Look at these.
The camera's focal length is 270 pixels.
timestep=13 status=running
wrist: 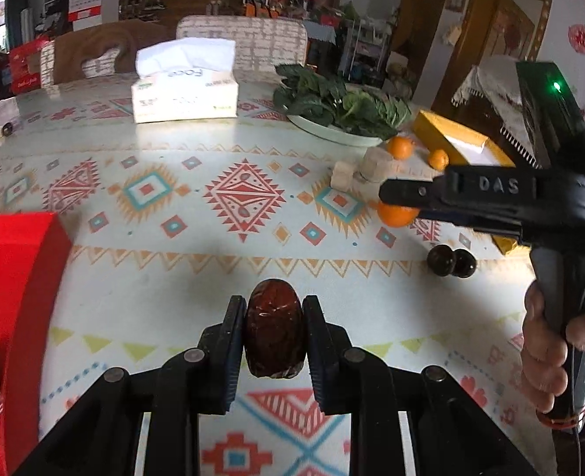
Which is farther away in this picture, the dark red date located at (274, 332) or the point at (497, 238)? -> The point at (497, 238)
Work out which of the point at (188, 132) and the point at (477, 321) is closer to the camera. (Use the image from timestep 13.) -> The point at (477, 321)
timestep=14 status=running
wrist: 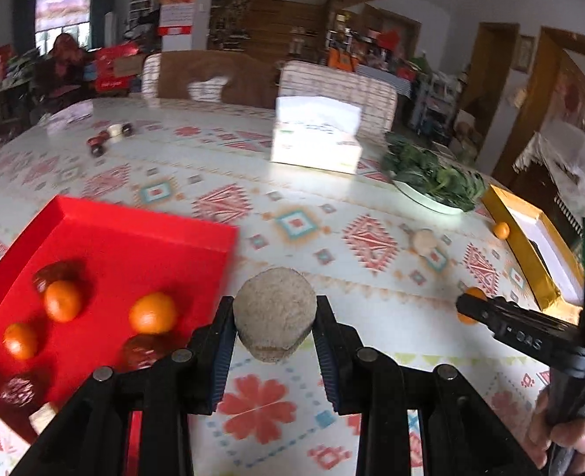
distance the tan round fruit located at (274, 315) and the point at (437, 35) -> Around 524.9 centimeters
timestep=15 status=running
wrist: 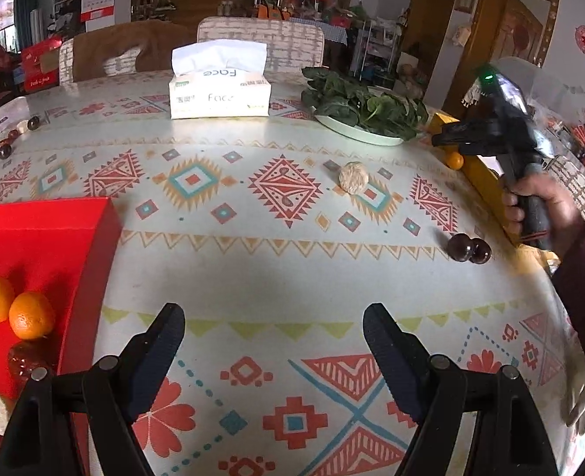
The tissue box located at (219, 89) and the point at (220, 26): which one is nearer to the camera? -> The tissue box located at (219, 89)
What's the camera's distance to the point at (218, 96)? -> Around 30.9 centimeters
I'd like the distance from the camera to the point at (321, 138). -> Around 34.2 centimeters
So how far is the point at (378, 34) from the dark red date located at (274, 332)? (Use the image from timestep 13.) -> Around 408.6 centimeters
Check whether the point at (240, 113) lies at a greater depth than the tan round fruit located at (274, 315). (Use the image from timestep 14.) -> Yes
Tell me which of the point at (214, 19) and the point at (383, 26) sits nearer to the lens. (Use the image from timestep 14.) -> The point at (214, 19)
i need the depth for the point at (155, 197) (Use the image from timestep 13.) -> Around 21.3 centimeters
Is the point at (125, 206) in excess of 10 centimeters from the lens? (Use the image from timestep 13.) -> Yes
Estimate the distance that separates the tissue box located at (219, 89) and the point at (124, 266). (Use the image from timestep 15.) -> Around 25.4 centimeters
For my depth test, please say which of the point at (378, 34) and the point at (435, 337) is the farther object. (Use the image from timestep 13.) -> The point at (378, 34)
